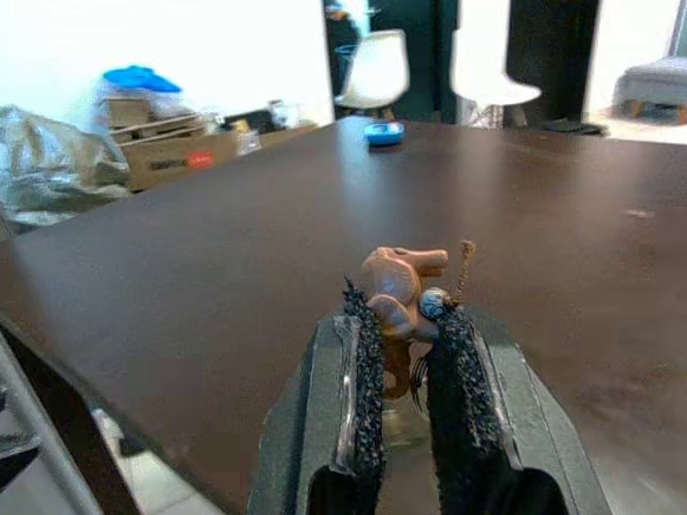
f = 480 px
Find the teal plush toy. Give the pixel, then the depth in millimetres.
I don't see the teal plush toy anywhere in the frame.

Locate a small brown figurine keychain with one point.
x=397, y=297

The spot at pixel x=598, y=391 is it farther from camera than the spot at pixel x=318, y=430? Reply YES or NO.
YES

